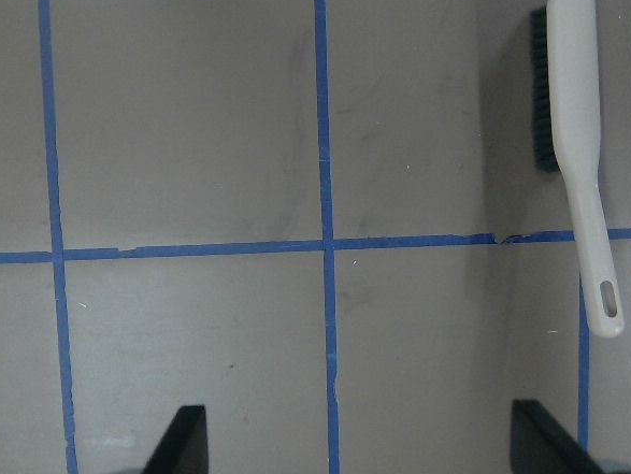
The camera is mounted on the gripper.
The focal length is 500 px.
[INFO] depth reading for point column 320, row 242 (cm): 45.3
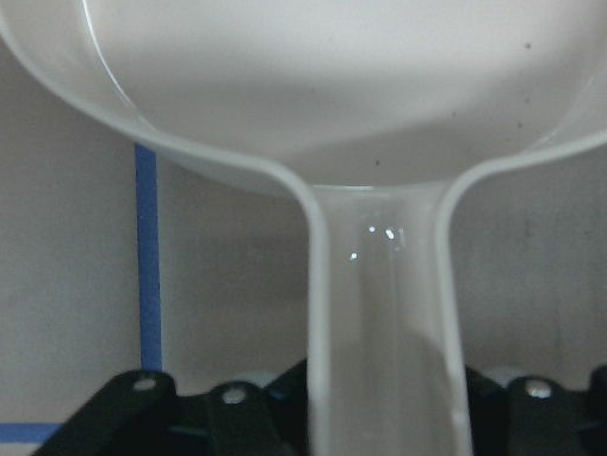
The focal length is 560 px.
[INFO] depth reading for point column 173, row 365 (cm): 29.2
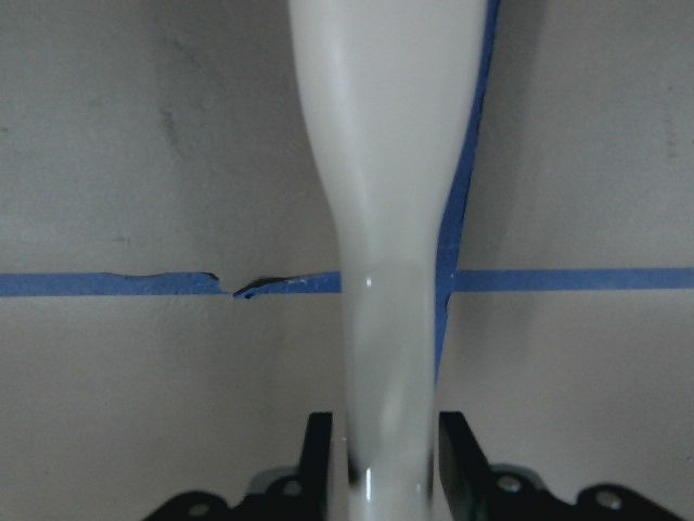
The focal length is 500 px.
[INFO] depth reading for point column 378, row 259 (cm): 11.6
